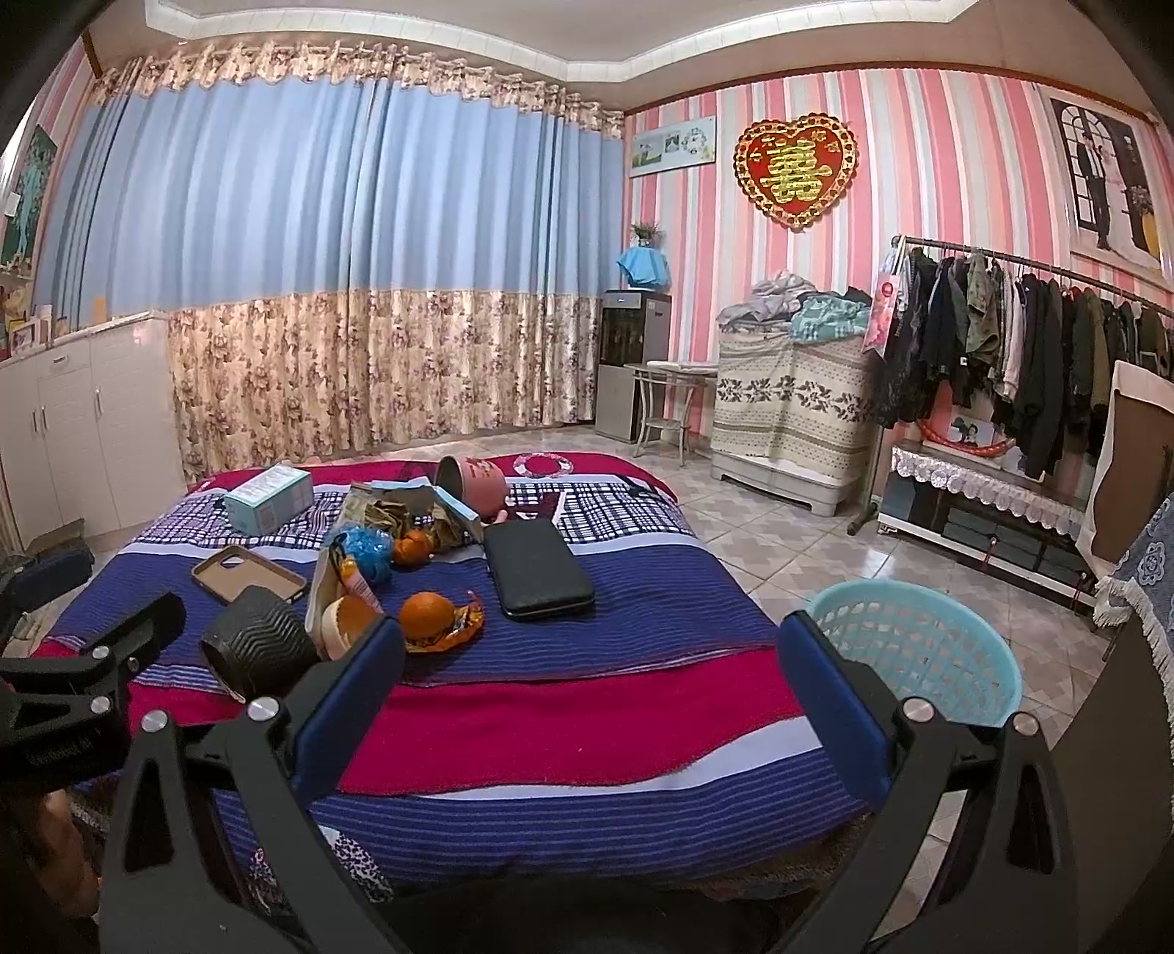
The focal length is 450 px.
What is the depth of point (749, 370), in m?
2.079
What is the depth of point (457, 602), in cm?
36.8
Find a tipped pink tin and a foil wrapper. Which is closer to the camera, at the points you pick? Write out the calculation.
Tipped pink tin: pixel (473, 483), depth ≈ 49.5 cm
Foil wrapper: pixel (462, 629), depth ≈ 32.9 cm
Comparison: 32.9 < 49.5
Answer: foil wrapper
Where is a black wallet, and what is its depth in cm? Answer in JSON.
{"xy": [539, 569], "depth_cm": 41.1}
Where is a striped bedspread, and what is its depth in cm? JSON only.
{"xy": [587, 734], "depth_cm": 24.9}
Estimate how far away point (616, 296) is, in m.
2.883
